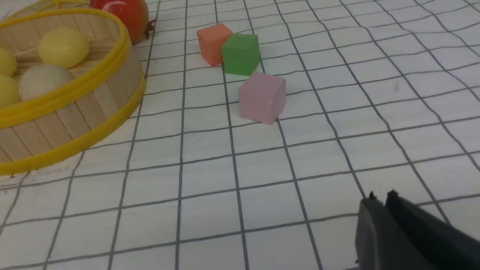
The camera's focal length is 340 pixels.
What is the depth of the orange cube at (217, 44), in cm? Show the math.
Actual size ≈ 4.6 cm
Opposite edges: (213, 25), (221, 63)
Size in pixels = sqrt((221 - 213)^2 + (63 - 25)^2) = 39 px
Distance = focal length * actual size / size in pixels = 340 * 4.6 / 39 = 40.1 cm
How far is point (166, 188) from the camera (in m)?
0.286
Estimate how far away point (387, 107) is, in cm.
32.6
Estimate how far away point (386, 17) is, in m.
0.455
